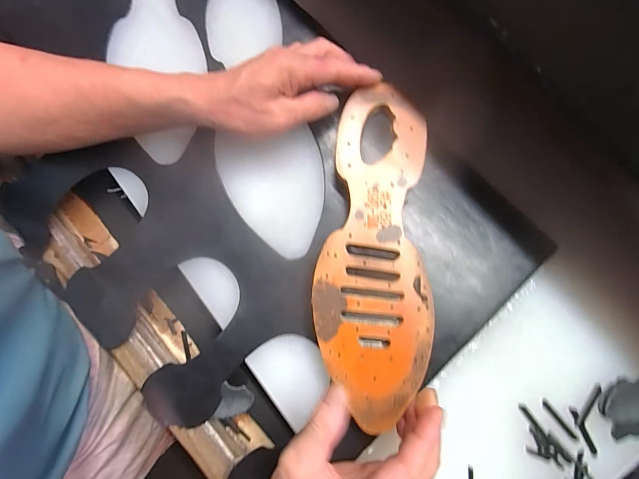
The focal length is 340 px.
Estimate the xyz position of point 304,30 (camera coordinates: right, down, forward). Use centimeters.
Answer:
(-1.6, -22.4, 36.5)

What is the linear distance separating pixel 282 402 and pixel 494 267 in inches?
8.97

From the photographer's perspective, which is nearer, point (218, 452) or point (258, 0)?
point (218, 452)

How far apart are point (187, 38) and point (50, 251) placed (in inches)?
10.10

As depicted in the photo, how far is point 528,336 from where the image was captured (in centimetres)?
31.2

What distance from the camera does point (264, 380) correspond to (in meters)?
0.306

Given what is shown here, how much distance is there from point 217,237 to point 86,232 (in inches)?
6.36

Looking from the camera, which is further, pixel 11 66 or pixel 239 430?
pixel 239 430

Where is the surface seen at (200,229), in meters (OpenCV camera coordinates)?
(-0.113, -0.010, 0.325)

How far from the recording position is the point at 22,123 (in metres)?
0.274

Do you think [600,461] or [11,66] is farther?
[600,461]

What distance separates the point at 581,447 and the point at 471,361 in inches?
4.55

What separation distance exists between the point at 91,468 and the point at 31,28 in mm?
468

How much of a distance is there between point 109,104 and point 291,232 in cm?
18.3

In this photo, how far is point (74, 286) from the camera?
1.037ft

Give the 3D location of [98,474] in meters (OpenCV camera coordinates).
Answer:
(-0.235, 0.250, 0.364)

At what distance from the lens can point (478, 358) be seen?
1.014 feet

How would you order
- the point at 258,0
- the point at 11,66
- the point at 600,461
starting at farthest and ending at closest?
the point at 258,0 → the point at 600,461 → the point at 11,66

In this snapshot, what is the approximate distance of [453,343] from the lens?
31.0cm

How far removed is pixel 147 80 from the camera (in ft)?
0.916

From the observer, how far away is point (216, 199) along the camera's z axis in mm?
327

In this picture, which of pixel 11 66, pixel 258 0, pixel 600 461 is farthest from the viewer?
pixel 258 0

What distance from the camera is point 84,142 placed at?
11.95 inches
